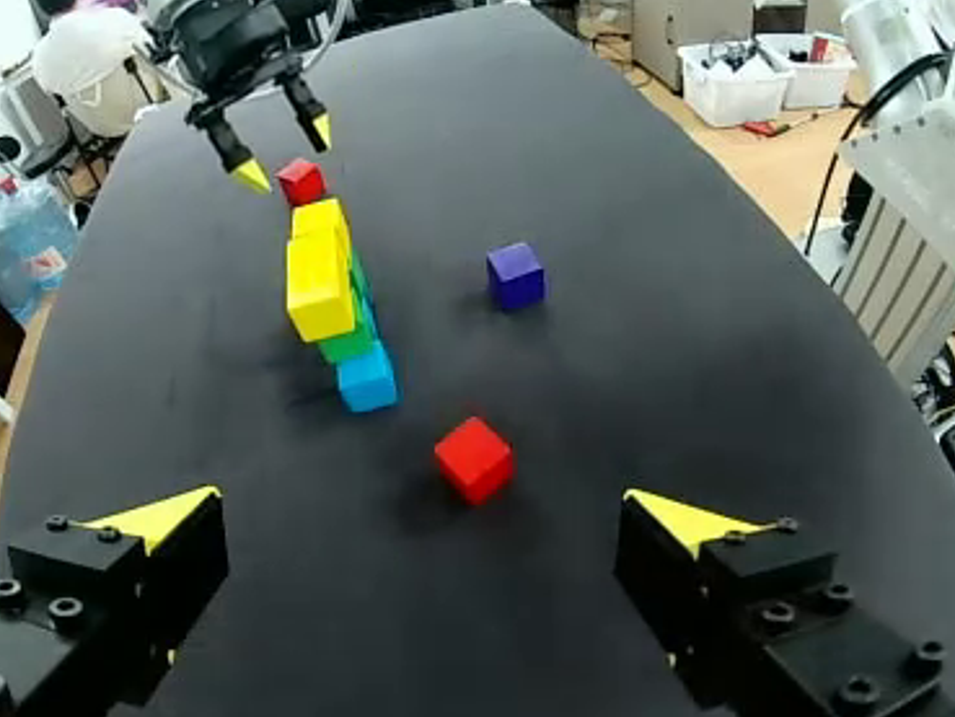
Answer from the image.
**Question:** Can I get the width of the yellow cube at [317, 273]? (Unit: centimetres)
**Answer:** 3.5 cm or so.

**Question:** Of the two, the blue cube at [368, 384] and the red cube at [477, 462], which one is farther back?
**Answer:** Probably the blue cube.

